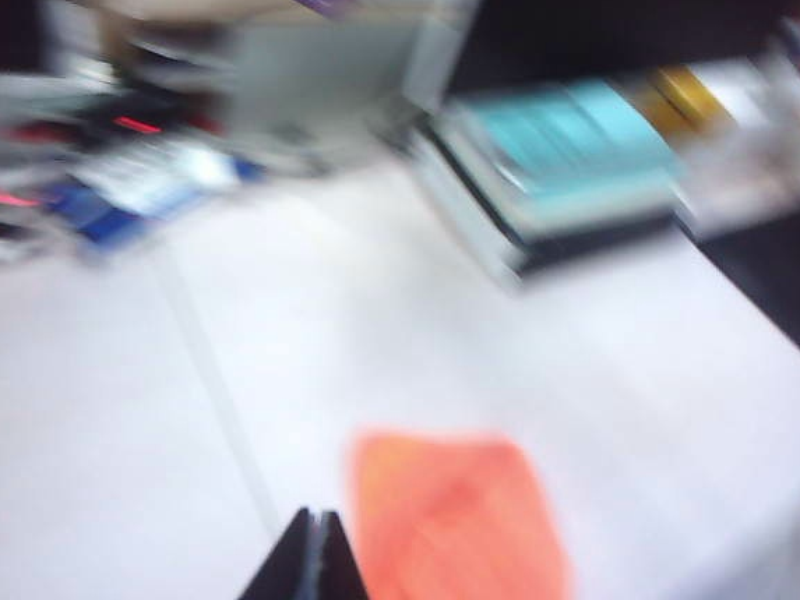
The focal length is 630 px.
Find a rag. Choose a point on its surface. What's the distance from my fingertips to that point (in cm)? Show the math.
Where the fingertips would meet: pixel (317, 520), depth ≈ 9.5 cm
Rag: pixel (458, 516), depth ≈ 50.9 cm
Ahead = object depth - fingertip depth = 50.9 - 9.5 = 41.4 cm
Right of the fingertips ≈ 7.3 cm
Down from the fingertips ≈ 16.3 cm
Distance = √(ahead² + right² + down²) = √(41.4² + 7.3² + 16.3²) = 45.1 cm
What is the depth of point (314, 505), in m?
0.487
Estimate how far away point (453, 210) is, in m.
0.742
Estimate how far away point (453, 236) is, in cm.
72.9
